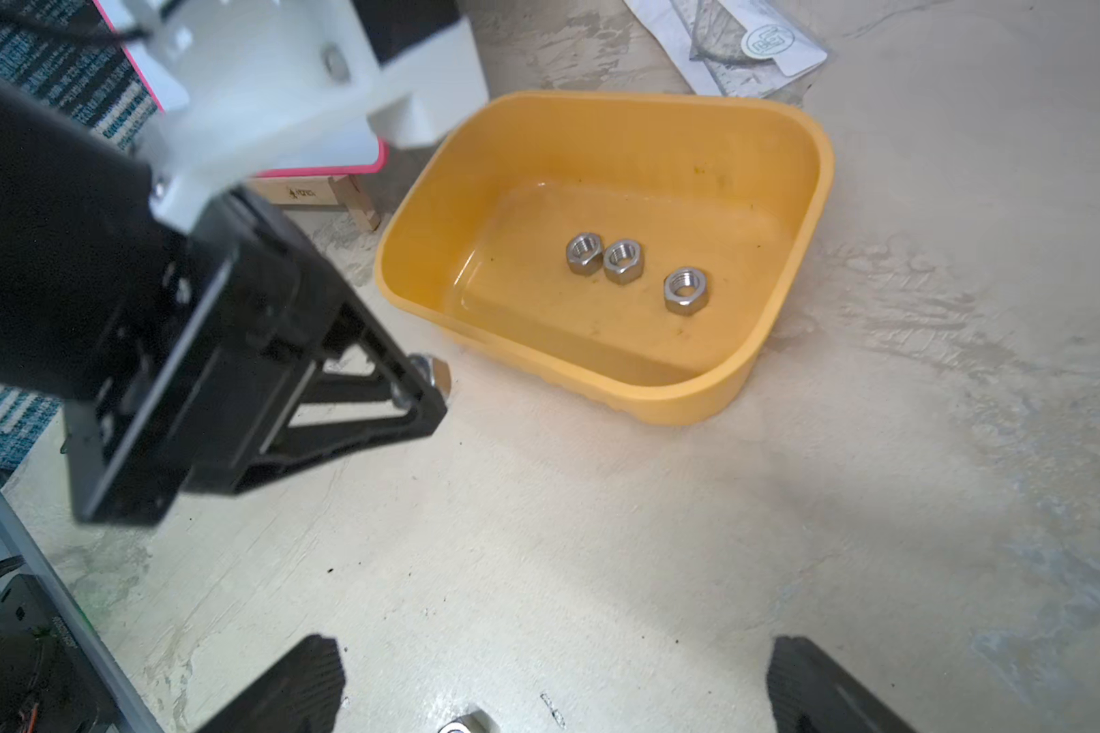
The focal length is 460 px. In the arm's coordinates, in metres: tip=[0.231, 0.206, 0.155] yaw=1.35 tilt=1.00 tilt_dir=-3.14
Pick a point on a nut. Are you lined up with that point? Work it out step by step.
Nut: at (623, 260)
Where the gripper would land if lowered straight down: (659, 671)
Error right in the image: about 0.002 m
Error up in the image: about 0.225 m
Image right, in the arm's axes = (cos(yaw), sin(yaw)) = (cos(1.35), sin(1.35)) = (0.219, 0.976)
Image up, in the arm's axes = (-sin(yaw), cos(yaw)) = (-0.976, 0.219)
Move = error right * image right + error up * image up = 0.002 * (0.219, 0.976) + 0.225 * (-0.976, 0.219) = (-0.219, 0.051) m
Target = tip + move = (0.231, 0.206) + (-0.219, 0.051) = (0.012, 0.257) m
Length of the move = sqrt((-0.219)^2 + 0.051^2) = 0.225 m
Lined up (within 0.02 m)? 0.225 >= 0.02, so no
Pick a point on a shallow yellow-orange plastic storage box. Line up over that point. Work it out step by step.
Shallow yellow-orange plastic storage box: at (700, 177)
Where the gripper would land if lowered straight down: (659, 671)
Error right in the image: about 0.057 m
Error up in the image: about 0.253 m
Image right, in the arm's axes = (cos(yaw), sin(yaw)) = (cos(1.35), sin(1.35)) = (0.219, 0.976)
Image up, in the arm's axes = (-sin(yaw), cos(yaw)) = (-0.976, 0.219)
Move = error right * image right + error up * image up = 0.057 * (0.219, 0.976) + 0.253 * (-0.976, 0.219) = (-0.234, 0.111) m
Target = tip + move = (0.231, 0.206) + (-0.234, 0.111) = (-0.003, 0.317) m
Length of the move = sqrt((-0.234)^2 + 0.111^2) = 0.259 m
Lined up before moving (within 0.02 m)? 0.259 >= 0.02, so no
